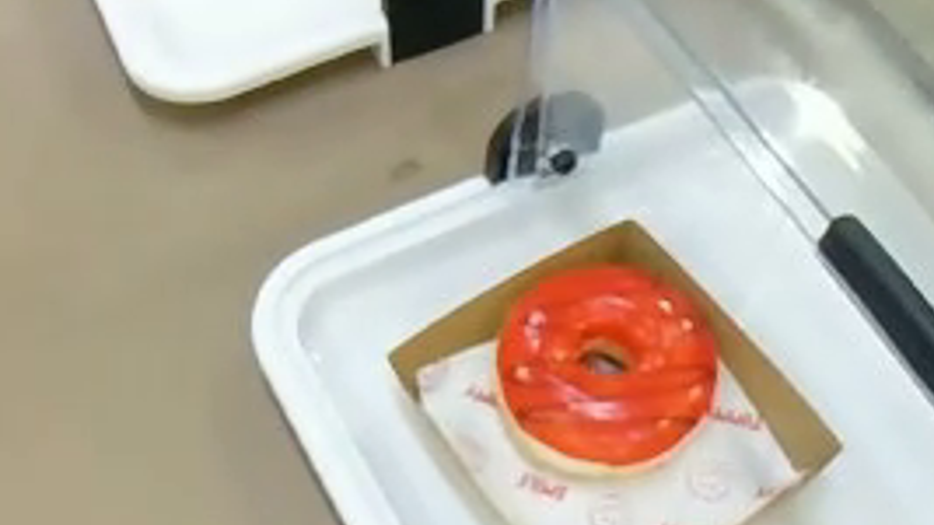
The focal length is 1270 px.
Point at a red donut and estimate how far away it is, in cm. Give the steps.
Pixel: (606, 362)
Edge pixels: (498, 369), (715, 369)
Apparent size = 715 - 498 = 217 px
Physical size: about 8.8 cm
Distance = focal length * physical size / apparent size = 1270 * 8.8 / 217 = 51.5 cm
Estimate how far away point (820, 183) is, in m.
0.37
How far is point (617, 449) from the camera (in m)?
0.49
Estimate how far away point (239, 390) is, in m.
0.52
